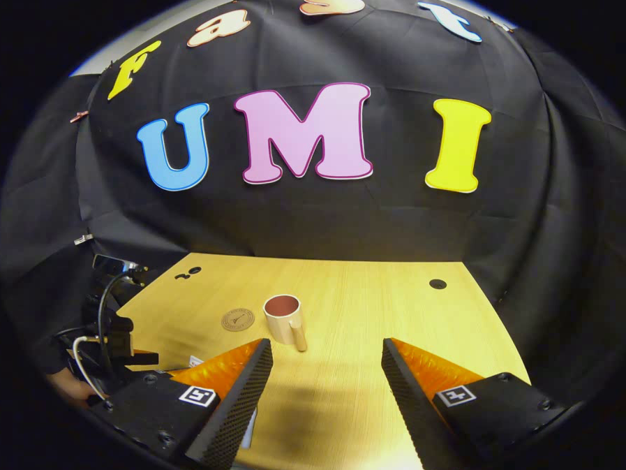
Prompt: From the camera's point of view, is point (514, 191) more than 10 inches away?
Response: Yes

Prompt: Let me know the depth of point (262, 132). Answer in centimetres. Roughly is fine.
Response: 54 centimetres

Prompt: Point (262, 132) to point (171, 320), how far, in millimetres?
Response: 635 millimetres

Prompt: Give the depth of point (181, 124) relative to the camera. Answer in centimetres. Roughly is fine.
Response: 53 centimetres

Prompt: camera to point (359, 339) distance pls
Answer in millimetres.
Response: 412 millimetres

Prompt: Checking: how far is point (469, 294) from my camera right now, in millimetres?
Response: 479 millimetres

